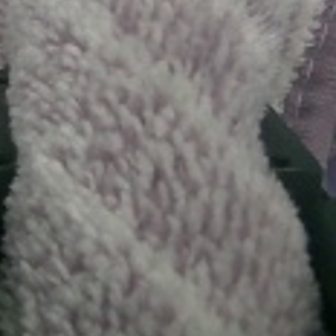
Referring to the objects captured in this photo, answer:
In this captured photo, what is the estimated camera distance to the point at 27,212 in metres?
0.07

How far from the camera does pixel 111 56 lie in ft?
0.23

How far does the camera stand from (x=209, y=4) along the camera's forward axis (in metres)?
0.07

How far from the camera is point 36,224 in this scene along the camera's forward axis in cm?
6.5

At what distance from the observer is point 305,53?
113mm

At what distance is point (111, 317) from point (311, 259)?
0.083ft

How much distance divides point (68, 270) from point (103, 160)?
0.01 meters

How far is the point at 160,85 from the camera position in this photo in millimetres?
70

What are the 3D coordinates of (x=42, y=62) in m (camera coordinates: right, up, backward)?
(-0.015, 0.013, -0.073)

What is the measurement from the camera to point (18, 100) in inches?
2.91

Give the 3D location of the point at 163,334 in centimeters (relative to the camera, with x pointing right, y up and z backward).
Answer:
(-0.1, -1.5, -6.1)

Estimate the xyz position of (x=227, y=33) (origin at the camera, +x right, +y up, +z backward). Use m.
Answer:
(0.007, 0.016, -0.075)

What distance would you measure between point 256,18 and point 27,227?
37 millimetres

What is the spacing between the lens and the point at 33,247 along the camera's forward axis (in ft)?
0.21

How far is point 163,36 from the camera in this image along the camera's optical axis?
2.82 inches

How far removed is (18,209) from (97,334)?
16mm

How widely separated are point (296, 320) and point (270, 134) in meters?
0.03
